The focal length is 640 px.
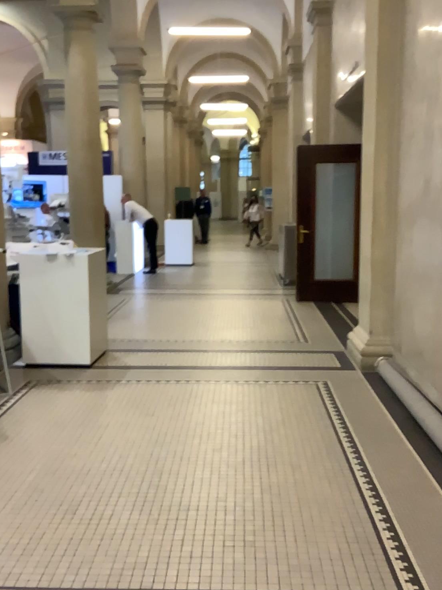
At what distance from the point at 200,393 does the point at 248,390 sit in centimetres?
37

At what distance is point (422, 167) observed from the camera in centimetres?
459

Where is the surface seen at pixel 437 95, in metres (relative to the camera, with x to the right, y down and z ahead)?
(1.43, -1.32, 4.20)

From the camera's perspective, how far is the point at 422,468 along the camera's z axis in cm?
349

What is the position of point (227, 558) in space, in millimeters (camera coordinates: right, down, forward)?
(26, 1068, 2650)

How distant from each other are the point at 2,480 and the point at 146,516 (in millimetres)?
881

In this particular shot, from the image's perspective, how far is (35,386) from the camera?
498 centimetres

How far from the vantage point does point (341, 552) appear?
2691 mm

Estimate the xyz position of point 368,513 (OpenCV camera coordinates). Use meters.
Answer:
(0.68, 1.01, 3.00)

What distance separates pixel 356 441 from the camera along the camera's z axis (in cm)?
386

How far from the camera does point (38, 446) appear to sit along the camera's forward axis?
3.79 m

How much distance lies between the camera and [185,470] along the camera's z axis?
345 cm

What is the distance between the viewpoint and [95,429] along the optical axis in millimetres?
4060

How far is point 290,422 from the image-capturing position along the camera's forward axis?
164 inches

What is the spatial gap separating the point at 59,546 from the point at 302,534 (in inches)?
40.8
